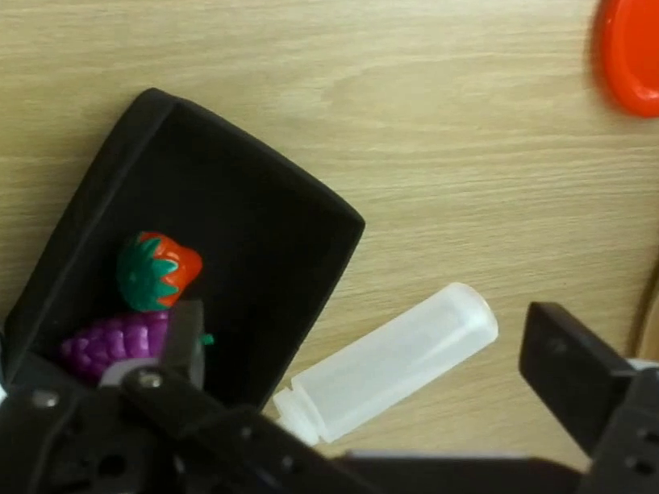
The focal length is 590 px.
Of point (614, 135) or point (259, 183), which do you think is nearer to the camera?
point (259, 183)

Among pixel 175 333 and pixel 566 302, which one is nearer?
pixel 175 333

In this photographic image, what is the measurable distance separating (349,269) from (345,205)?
10.2cm

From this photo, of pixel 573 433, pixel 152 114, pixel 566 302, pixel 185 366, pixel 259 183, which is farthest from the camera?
pixel 566 302

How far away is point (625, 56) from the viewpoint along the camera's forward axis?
483 mm

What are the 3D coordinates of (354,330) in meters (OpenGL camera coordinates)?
(0.017, -0.061, -0.440)

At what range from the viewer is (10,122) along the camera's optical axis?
290 millimetres

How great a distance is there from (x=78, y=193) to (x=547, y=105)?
1.134 ft

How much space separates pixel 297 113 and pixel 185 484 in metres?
0.300

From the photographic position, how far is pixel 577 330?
0.145m

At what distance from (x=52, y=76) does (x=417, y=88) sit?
0.759 feet

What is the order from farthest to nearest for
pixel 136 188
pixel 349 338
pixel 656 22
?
1. pixel 656 22
2. pixel 349 338
3. pixel 136 188

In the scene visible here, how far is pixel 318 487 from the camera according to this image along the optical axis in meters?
0.080

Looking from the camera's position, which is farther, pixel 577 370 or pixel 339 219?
pixel 339 219

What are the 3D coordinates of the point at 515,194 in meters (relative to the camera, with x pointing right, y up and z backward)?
(0.142, 0.040, -0.478)

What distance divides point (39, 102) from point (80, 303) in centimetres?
11.5

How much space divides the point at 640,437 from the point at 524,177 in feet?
1.320

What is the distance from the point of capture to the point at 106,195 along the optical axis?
265 mm

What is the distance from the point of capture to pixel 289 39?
35.3cm

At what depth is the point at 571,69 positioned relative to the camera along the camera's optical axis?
468mm

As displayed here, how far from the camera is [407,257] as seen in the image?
444 mm

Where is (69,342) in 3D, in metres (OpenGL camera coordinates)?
(-0.143, -0.053, -0.312)

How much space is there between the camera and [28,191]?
0.304 meters
